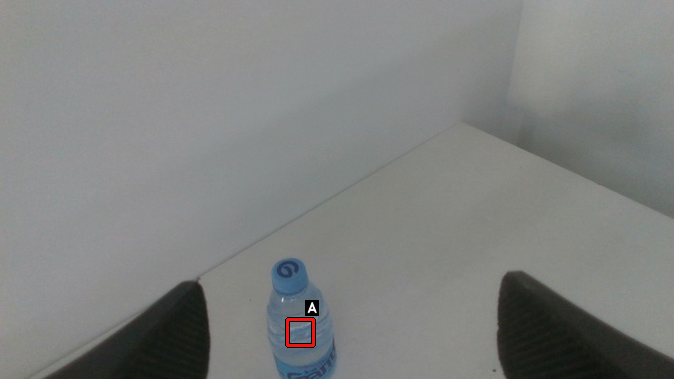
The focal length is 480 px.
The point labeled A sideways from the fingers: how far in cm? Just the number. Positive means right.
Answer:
-4
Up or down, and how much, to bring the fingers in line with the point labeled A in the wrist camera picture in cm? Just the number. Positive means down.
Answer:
+20
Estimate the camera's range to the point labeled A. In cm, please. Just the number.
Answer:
43
